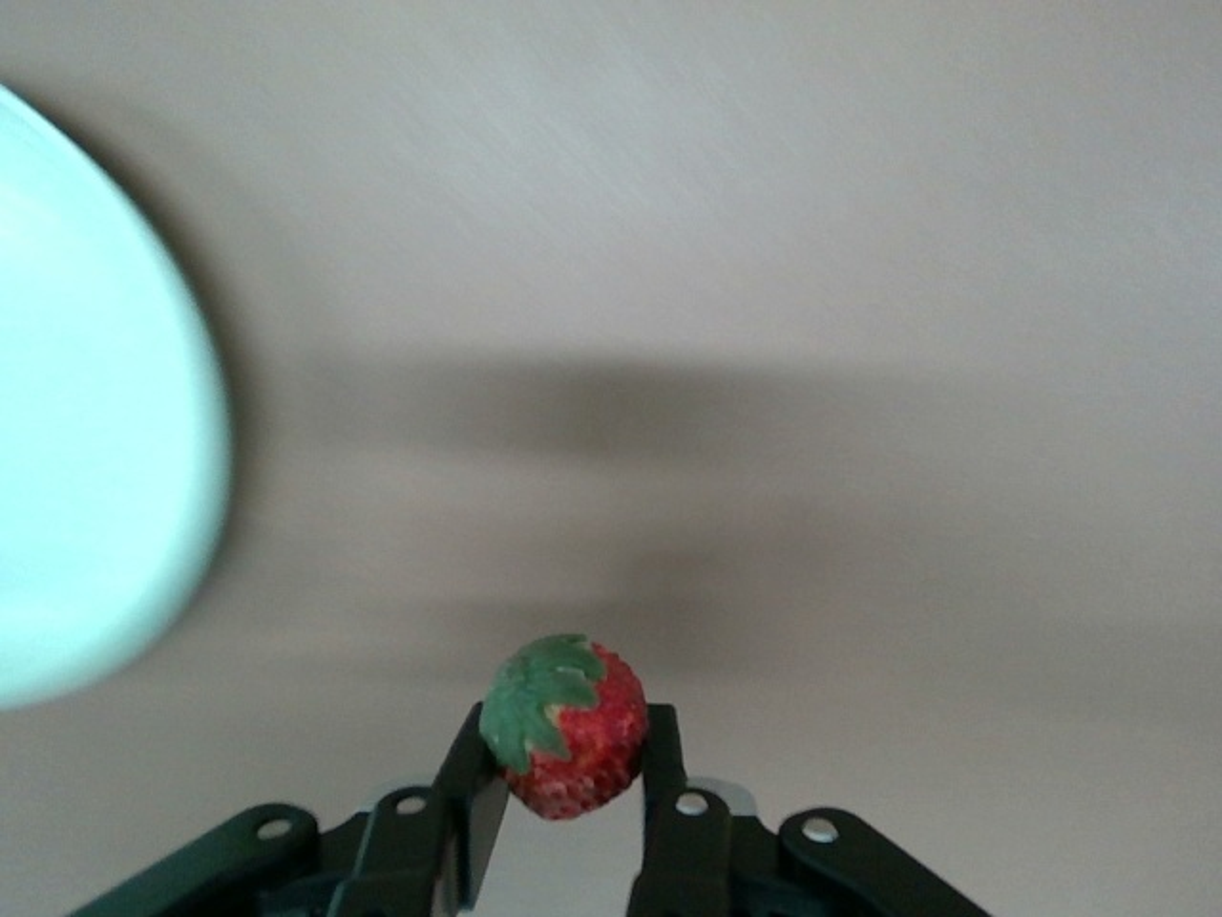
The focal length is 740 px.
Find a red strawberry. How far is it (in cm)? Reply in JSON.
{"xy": [566, 715], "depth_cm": 13.1}
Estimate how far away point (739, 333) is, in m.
0.228
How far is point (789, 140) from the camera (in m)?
0.214
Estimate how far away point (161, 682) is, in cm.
25.8
